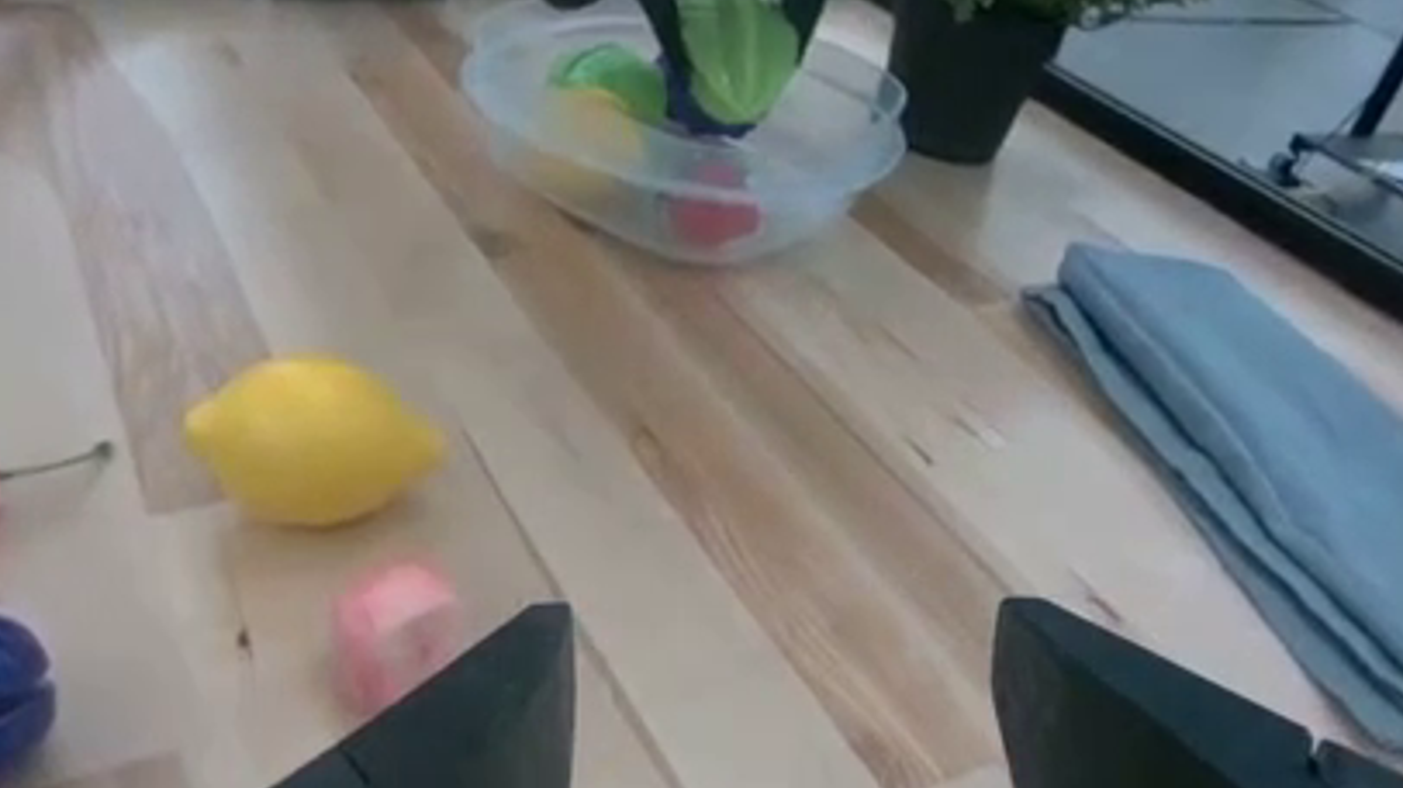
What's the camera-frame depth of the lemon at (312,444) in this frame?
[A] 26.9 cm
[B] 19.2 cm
A
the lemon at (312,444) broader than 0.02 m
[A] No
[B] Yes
B
